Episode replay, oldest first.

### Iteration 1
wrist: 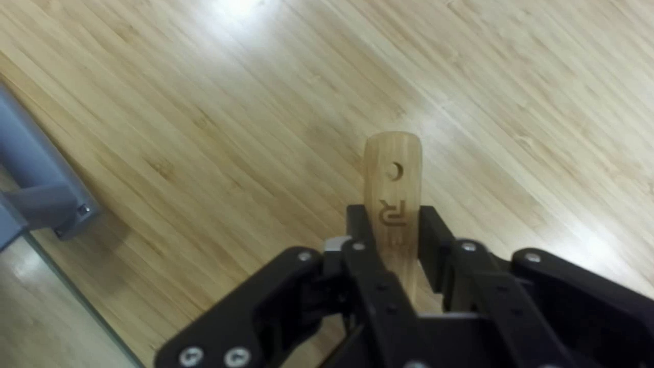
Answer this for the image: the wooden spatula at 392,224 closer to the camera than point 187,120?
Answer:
yes
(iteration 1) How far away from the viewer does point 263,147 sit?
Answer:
about 19.5 centimetres
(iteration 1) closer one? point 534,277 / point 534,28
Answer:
point 534,277

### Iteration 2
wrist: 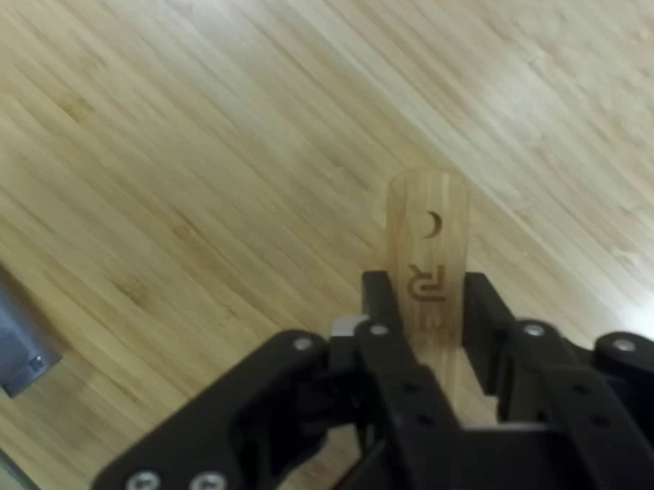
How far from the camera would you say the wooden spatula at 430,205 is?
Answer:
about 15.6 centimetres
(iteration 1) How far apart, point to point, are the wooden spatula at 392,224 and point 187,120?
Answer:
about 11.6 centimetres
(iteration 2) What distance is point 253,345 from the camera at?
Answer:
about 21.1 centimetres
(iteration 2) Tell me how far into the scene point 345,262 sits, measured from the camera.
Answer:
about 20.6 centimetres
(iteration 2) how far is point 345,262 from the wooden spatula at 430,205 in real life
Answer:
about 5.8 centimetres
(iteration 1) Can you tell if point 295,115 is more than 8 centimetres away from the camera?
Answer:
yes
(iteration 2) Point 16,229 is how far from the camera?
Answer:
about 20.6 centimetres
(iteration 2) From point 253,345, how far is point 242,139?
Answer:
about 8.1 centimetres
